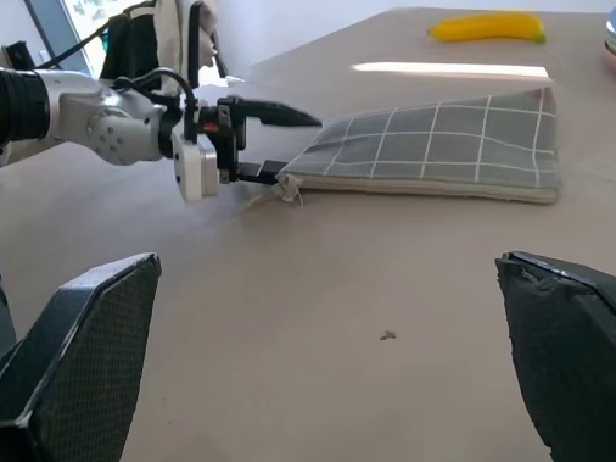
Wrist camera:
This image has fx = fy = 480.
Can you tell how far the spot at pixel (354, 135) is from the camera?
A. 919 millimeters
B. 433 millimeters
B
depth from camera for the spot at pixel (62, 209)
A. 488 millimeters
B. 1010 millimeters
A
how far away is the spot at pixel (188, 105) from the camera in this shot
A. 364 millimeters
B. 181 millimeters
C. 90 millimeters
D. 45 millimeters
A
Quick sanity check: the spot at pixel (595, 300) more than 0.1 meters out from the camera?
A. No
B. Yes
A
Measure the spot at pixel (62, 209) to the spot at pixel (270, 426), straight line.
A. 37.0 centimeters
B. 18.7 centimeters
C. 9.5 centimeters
A
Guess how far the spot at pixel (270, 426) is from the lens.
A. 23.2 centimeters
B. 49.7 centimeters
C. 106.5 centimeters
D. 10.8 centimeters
A
